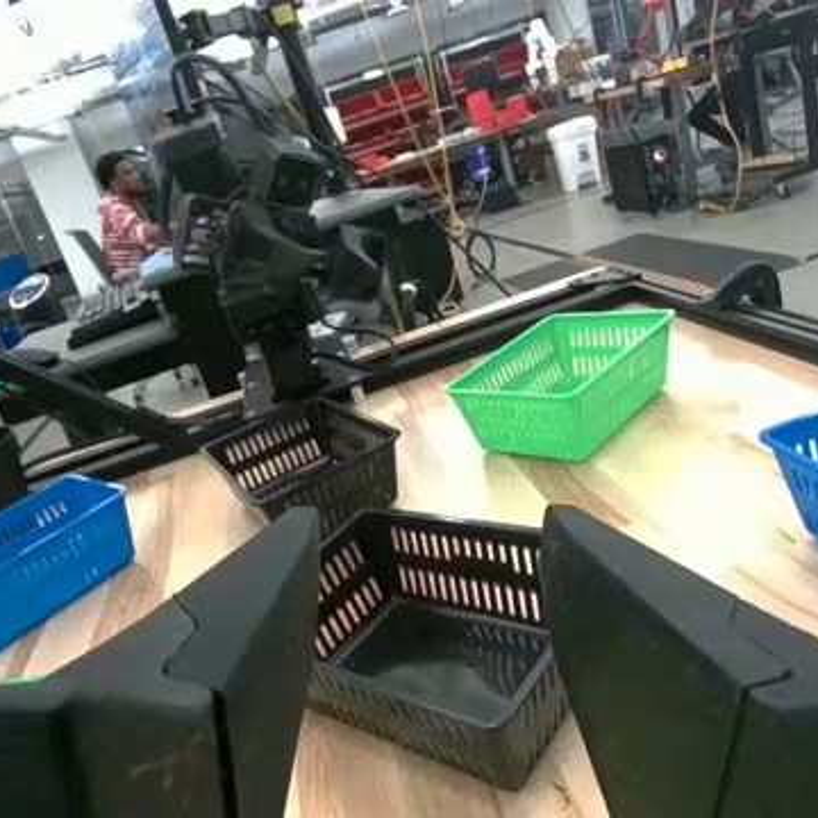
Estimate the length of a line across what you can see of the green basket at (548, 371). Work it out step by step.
Physical span ≈ 16.8 cm
Opposite edges: (481, 445), (672, 317)
Span in pixels = √((672 - 481)² + (445 - 317)²) = 230 px
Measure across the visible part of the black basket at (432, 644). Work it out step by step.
Physical span ≈ 11.4 cm
Opposite edges: (433, 758), (453, 520)
Span in pixels = √((453 - 433)² + (758 - 520)²) = 239 px
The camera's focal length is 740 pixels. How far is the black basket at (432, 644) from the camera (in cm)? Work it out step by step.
Depth = focal length · physical span / span in pixels = 740 · 11.4 / 239 = 35.3 cm
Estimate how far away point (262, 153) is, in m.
0.614
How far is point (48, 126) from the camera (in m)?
3.936
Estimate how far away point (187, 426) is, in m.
0.772
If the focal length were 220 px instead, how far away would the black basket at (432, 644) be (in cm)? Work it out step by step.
Depth = focal length · physical span / span in pixels = 220 · 11.4 / 239 = 10.5 cm
